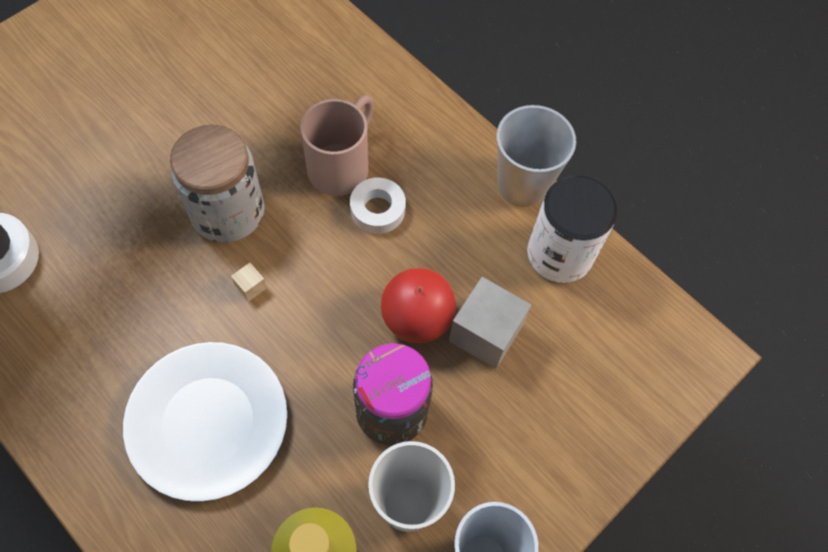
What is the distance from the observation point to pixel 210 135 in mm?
841

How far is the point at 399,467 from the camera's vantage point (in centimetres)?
77.7

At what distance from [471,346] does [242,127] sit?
0.384 meters

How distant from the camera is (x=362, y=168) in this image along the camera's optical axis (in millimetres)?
927

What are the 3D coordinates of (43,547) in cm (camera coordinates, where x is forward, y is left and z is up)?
(135.8, 60.6, -44.4)

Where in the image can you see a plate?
(204, 421)

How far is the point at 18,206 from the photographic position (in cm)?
92.9

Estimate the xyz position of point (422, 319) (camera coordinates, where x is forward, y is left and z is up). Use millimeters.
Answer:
(821, -8, -43)

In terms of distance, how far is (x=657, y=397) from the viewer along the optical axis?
0.862m

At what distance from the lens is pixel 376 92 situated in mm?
1012

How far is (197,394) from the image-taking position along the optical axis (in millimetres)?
841

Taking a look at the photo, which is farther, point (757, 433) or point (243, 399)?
point (757, 433)

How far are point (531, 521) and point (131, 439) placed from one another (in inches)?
15.64

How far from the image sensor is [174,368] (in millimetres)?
844

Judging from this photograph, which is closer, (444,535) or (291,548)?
(291,548)

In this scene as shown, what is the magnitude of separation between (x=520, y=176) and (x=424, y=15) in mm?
1095

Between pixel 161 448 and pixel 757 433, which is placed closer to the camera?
pixel 161 448

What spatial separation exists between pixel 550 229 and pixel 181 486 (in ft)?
1.433
